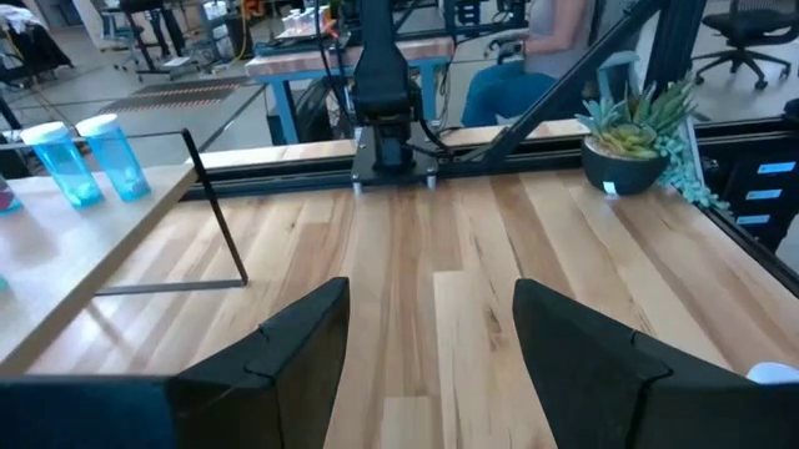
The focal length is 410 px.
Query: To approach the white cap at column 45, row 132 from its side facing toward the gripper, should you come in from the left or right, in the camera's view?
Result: Right.
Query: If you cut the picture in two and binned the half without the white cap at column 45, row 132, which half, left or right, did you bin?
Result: Right.
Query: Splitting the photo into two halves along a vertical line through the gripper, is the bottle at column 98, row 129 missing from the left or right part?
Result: Right.
